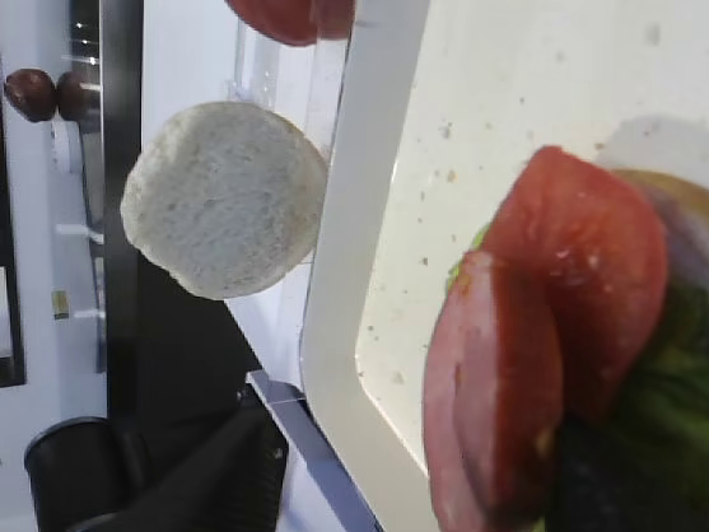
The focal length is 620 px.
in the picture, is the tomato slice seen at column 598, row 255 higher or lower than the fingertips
Higher.
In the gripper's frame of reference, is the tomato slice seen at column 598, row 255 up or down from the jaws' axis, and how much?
Up 3.4 cm.
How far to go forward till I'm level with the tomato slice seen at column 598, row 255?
2.2 cm.
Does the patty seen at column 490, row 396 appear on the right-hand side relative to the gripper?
Yes.
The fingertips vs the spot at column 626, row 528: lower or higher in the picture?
Higher.
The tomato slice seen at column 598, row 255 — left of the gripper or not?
No.
